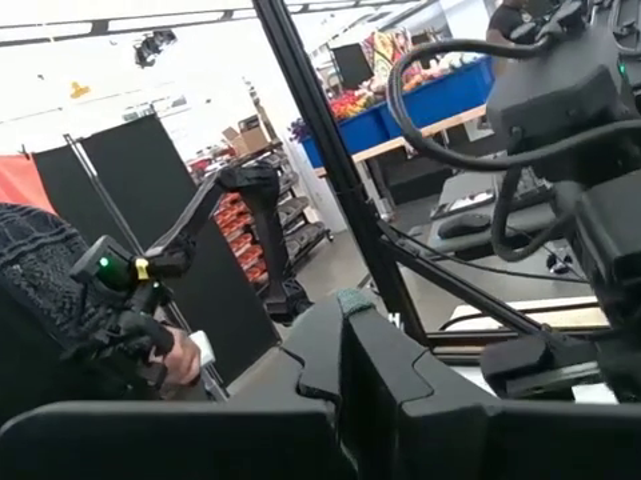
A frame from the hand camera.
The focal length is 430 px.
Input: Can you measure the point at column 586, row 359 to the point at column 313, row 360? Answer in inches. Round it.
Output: Around 9 in
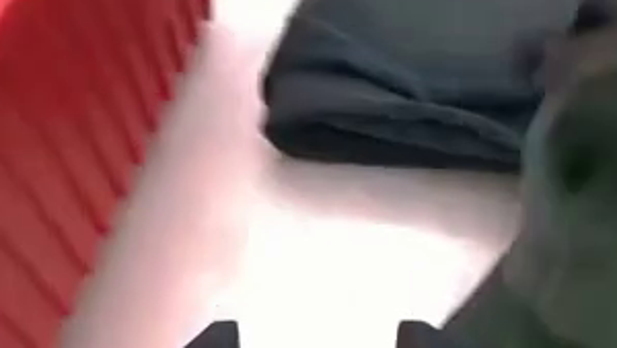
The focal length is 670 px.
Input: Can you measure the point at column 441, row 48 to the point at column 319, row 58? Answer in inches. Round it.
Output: Around 3 in
